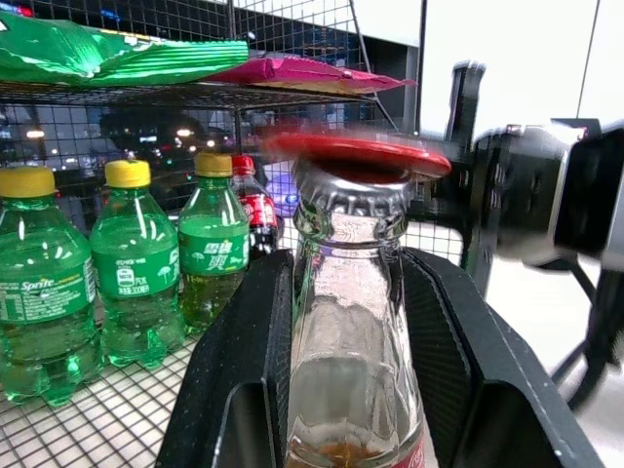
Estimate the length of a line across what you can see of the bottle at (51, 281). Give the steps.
Physical size: about 15.9 cm
Opposite edges: (51, 173), (51, 404)
Size in pixels = 404 - 173 = 231 px
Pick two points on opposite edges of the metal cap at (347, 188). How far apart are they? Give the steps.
Physical size: about 2.8 cm
Opposite edges: (297, 183), (412, 196)
Size in pixels = sqrt((412 - 297)^2 + (196 - 183)^2) = 116 px
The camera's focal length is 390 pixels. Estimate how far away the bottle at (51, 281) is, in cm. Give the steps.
Depth = focal length * physical size / size in pixels = 390 * 15.9 / 231 = 26.8 cm
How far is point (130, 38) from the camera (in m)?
0.144
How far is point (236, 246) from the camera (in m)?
0.339
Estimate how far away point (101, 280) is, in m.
0.279
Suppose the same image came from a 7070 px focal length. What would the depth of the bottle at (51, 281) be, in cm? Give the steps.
Depth = focal length * physical size / size in pixels = 7070 * 15.9 / 231 = 486.6 cm
